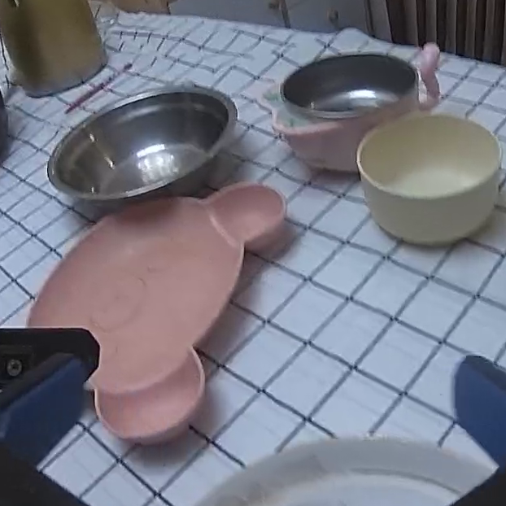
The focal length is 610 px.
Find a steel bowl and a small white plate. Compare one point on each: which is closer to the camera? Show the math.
Steel bowl: at (335, 86), depth ≈ 57.1 cm
Small white plate: at (345, 483), depth ≈ 30.2 cm
Compare the depths: 30.2 < 57.1
Answer: small white plate
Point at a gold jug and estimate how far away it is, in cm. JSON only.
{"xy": [41, 10], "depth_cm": 76.7}
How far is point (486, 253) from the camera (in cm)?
43.7
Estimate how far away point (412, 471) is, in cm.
29.6
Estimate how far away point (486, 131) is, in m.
0.458
